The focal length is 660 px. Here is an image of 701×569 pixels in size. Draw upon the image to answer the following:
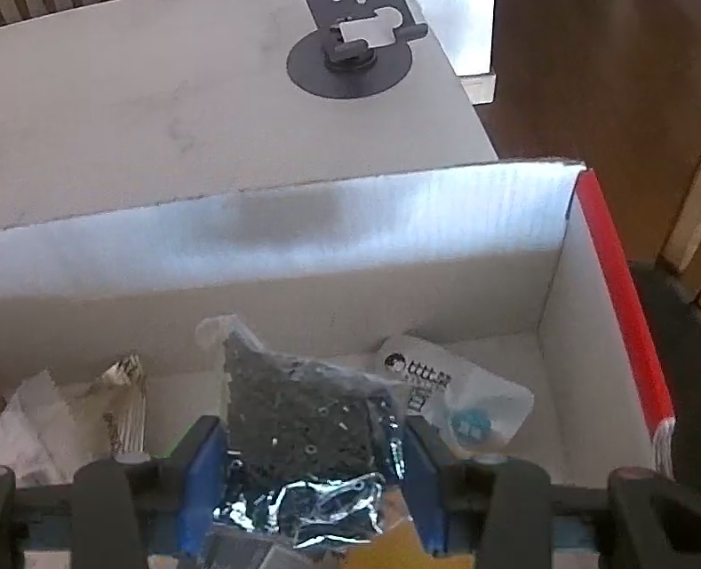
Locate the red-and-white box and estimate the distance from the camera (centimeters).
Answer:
(241, 239), 22.6 centimeters

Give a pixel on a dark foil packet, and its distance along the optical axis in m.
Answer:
(303,416), 0.141 m

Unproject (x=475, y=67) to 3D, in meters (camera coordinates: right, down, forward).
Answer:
(0.279, -0.478, 1.389)

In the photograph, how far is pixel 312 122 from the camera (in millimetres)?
386

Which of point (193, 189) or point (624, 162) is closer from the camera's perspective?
point (193, 189)

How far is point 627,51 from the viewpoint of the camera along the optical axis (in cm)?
157.6

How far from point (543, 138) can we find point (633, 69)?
0.401m

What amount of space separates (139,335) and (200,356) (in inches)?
1.16

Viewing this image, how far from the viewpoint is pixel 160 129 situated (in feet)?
1.296

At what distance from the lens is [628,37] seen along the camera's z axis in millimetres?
1610

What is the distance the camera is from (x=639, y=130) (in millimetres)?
1411

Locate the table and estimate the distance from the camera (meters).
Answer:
[63,132], 0.402 meters

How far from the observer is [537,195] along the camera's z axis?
0.219 meters

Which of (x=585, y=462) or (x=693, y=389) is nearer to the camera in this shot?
(x=585, y=462)

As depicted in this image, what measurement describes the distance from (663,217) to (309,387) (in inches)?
51.70

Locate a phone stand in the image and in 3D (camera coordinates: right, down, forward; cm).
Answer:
[352, 26], at (0.2, -14.8, 36.0)

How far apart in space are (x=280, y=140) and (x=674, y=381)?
460 millimetres

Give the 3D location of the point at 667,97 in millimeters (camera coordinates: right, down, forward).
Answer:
(796, -462, 1473)

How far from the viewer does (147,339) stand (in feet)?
0.881

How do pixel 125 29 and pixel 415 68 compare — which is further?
pixel 125 29

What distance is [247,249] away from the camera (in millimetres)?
231
